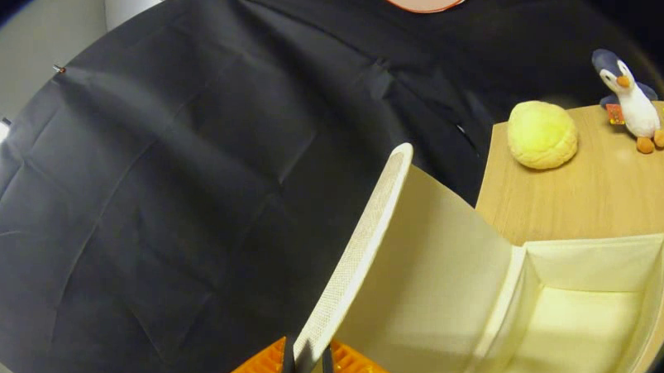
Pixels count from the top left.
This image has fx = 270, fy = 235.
Of pixel 237,163 and pixel 469,104, the camera is closer to pixel 237,163.
Of pixel 200,221 and pixel 295,204, the camera is closer to pixel 200,221.
Of pixel 297,268 and pixel 164,179, the camera is closer to pixel 164,179.
Measured from the camera, pixel 221,81 is 70.7 centimetres away.
The direct distance between pixel 469,104 and pixel 295,204 works out to 73.4 centimetres.
The straight-line distance between pixel 237,163 and pixel 164,179 is 19.8 centimetres.
